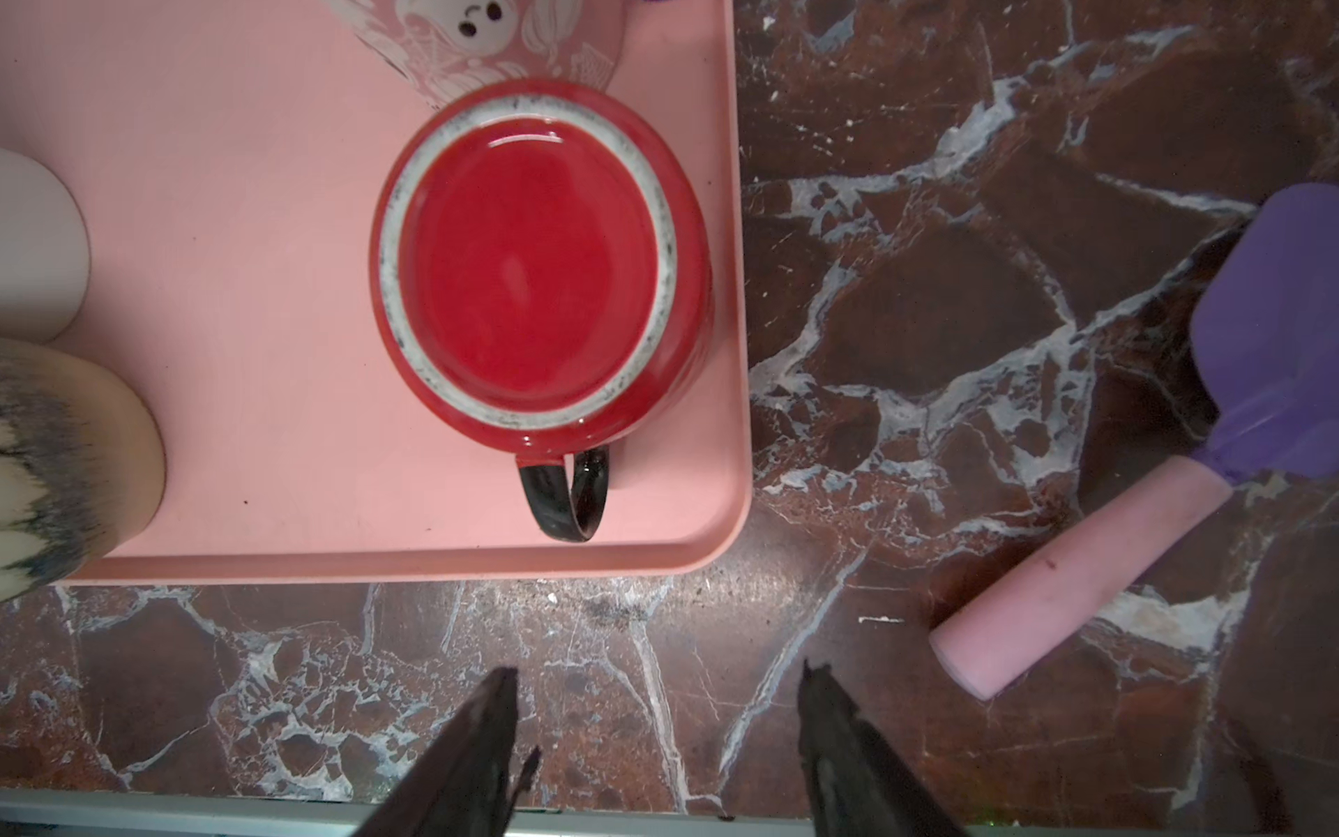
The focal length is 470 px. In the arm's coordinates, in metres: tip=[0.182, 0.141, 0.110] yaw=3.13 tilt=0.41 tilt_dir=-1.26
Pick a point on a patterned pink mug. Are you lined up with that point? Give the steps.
Patterned pink mug: at (457, 44)
Going straight down, the gripper lands at: (689, 533)
Error right in the image ~ -0.063 m
Error up in the image ~ 0.145 m
Image right, in the arm's axes = (cos(yaw), sin(yaw)) = (cos(3.13), sin(3.13)) = (-1.000, 0.012)
Image up, in the arm's axes = (-sin(yaw), cos(yaw)) = (-0.012, -1.000)
Move = error right * image right + error up * image up = -0.063 * (-1.000, 0.012) + 0.145 * (-0.012, -1.000) = (0.061, -0.146) m
Goal = tip + move = (0.182, 0.141) + (0.061, -0.146) = (0.243, -0.005) m
Length of the move = sqrt(0.061**2 + (-0.146)**2) = 0.158 m
Lined up (within 0.02 m)? 0.158 >= 0.02, so no
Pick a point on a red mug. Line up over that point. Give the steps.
Red mug: at (541, 263)
Going straight down, the gripper lands at: (689, 533)
Error right in the image ~ -0.030 m
Error up in the image ~ 0.084 m
Image right, in the arm's axes = (cos(yaw), sin(yaw)) = (cos(3.13), sin(3.13)) = (-1.000, 0.012)
Image up, in the arm's axes = (-sin(yaw), cos(yaw)) = (-0.012, -1.000)
Move = error right * image right + error up * image up = -0.030 * (-1.000, 0.012) + 0.084 * (-0.012, -1.000) = (0.029, -0.084) m
Goal = tip + move = (0.182, 0.141) + (0.029, -0.084) = (0.211, 0.057) m
Length of the move = sqrt(0.029**2 + (-0.084)**2) = 0.089 m
Lined up before moving (within 0.02 m)? 0.089 >= 0.02, so no
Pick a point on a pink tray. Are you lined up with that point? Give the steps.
Pink tray: at (220, 123)
Going straight down, the gripper lands at: (689, 533)
Error right in the image ~ -0.205 m
Error up in the image ~ 0.161 m
Image right, in the arm's axes = (cos(yaw), sin(yaw)) = (cos(3.13), sin(3.13)) = (-1.000, 0.012)
Image up, in the arm's axes = (-sin(yaw), cos(yaw)) = (-0.012, -1.000)
Move = error right * image right + error up * image up = -0.205 * (-1.000, 0.012) + 0.161 * (-0.012, -1.000) = (0.203, -0.163) m
Goal = tip + move = (0.182, 0.141) + (0.203, -0.163) = (0.385, -0.022) m
Length of the move = sqrt(0.203**2 + (-0.163)**2) = 0.260 m
Lined up (within 0.02 m)? 0.260 >= 0.02, so no
